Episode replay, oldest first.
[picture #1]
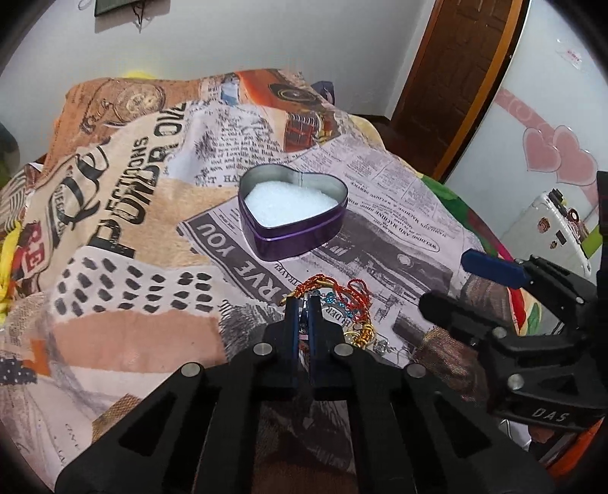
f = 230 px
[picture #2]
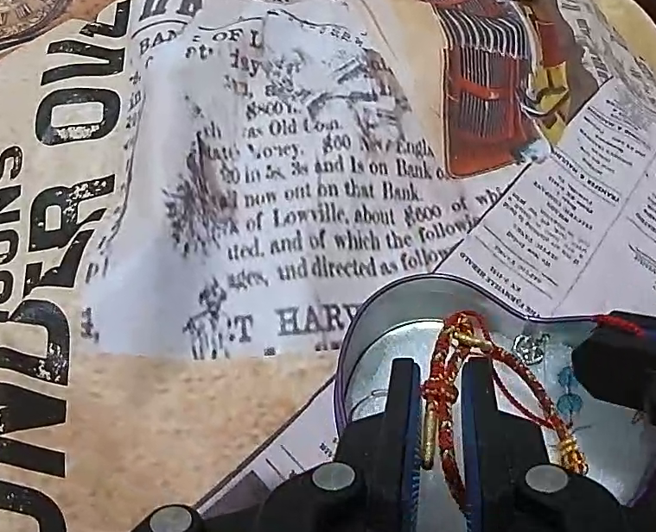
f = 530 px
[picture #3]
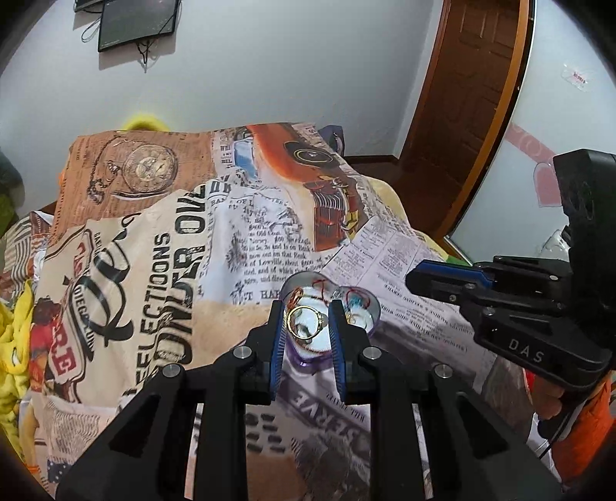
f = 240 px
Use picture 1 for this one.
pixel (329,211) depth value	18.6 cm
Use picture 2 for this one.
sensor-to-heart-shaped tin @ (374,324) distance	16.3 cm
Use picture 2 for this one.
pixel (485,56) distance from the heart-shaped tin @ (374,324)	17.7 cm
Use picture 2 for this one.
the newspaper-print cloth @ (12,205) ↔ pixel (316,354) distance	14.4 cm
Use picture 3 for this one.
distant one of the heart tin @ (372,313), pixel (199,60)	pixel (199,60)
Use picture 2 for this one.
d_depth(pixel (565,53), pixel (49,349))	13.8 cm
